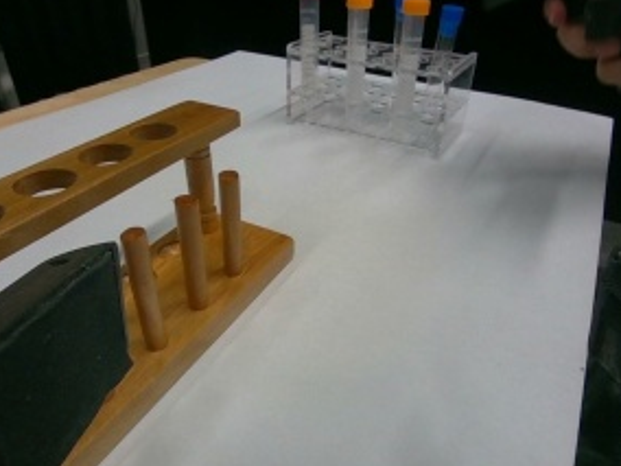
Checking: how far is the wooden rack @ <66, 178> from my camera right now? Answer: 19.1 cm
What's the distance to the spot at <401, 357> from the camera position? Answer: 22.3 cm
How far from the camera would you say the spot at <280, 222> is? Answer: 32.2 cm
